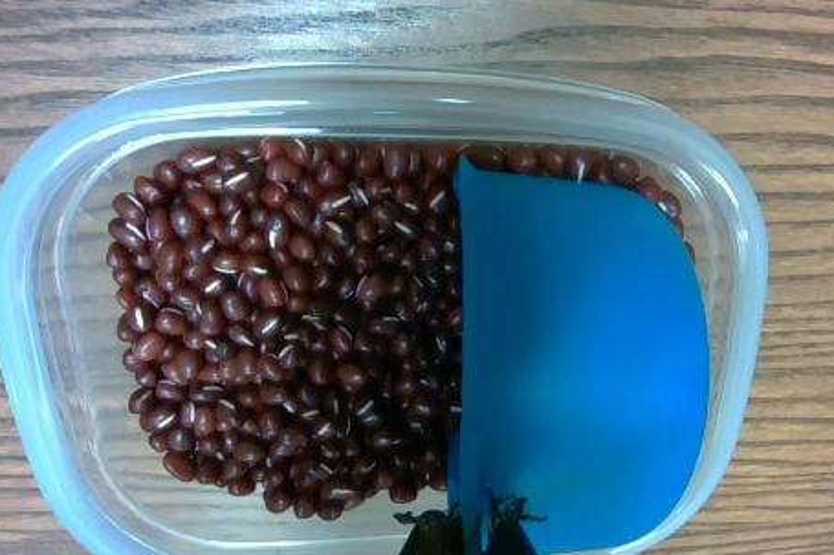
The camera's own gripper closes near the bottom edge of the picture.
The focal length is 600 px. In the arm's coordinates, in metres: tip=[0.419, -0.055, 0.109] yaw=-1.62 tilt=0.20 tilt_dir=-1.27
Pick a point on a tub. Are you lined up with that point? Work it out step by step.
Tub: pixel (43, 204)
Where the gripper would land: (444, 388)
Error right in the image: about -0.073 m
Error up in the image: about 0.049 m
Image right, in the arm's axes = (cos(yaw), sin(yaw)) = (cos(-1.62), sin(-1.62)) = (-0.049, -0.999)
Image up, in the arm's axes = (-sin(yaw), cos(yaw)) = (0.999, -0.049)
Move = error right * image right + error up * image up = -0.073 * (-0.049, -0.999) + 0.049 * (0.999, -0.049) = (0.053, 0.071) m
Goal = tip + move = (0.419, -0.055) + (0.053, 0.071) = (0.472, 0.016) m
Length of the move = sqrt(0.053^2 + 0.071^2) = 0.089 m
Lined up (within 0.02 m)? 0.089 >= 0.02, so no
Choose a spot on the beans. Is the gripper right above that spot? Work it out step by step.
Beans: pixel (274, 330)
Where the gripper would land: (444, 388)
Error right in the image: about -0.039 m
Error up in the image: about 0.018 m
Image right, in the arm's axes = (cos(yaw), sin(yaw)) = (cos(-1.62), sin(-1.62)) = (-0.049, -0.999)
Image up, in the arm's axes = (-sin(yaw), cos(yaw)) = (0.999, -0.049)
Move = error right * image right + error up * image up = -0.039 * (-0.049, -0.999) + 0.018 * (0.999, -0.049) = (0.020, 0.038) m
Goal = tip + move = (0.419, -0.055) + (0.020, 0.038) = (0.439, -0.017) m
Length of the move = sqrt(0.020^2 + 0.038^2) = 0.043 m
Lined up (within 0.02 m)? 0.043 >= 0.02, so no
